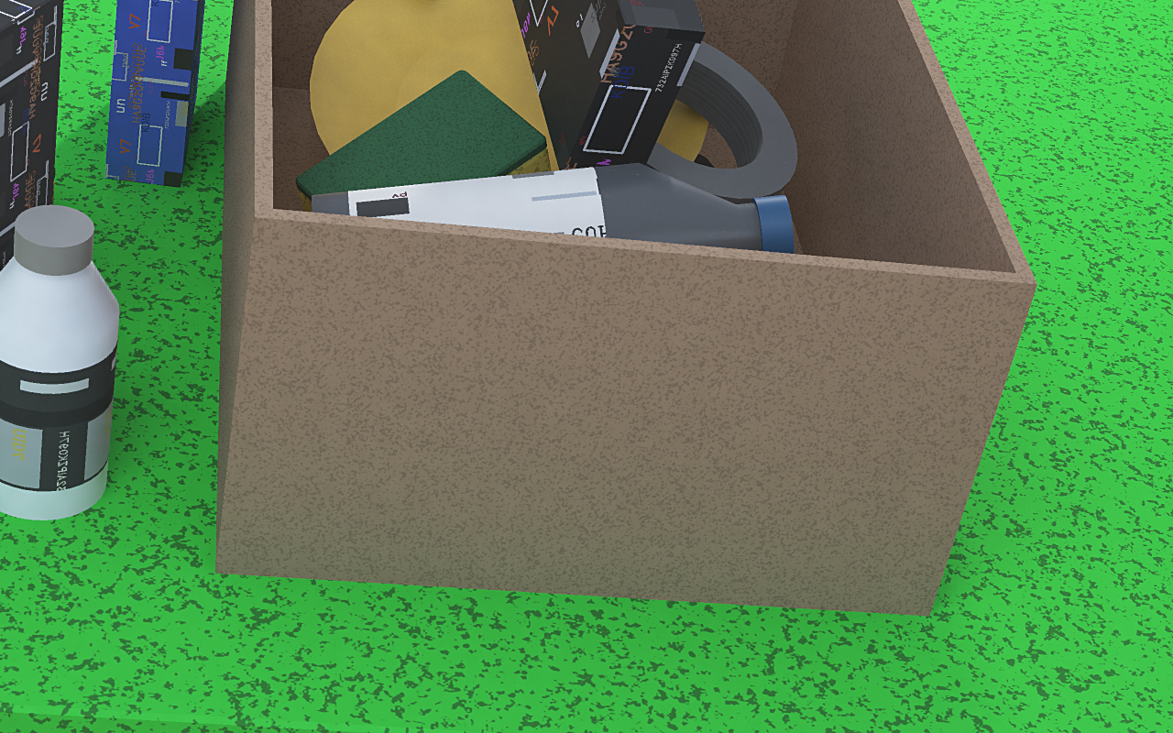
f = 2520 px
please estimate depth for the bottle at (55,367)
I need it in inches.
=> 38.5
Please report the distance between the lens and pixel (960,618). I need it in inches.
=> 42.1
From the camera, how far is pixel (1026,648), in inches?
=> 41.8
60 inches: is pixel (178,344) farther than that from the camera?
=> no
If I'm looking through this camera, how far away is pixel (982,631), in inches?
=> 41.9
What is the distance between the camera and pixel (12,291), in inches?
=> 38.3
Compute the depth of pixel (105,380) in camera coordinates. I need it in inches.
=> 39.4
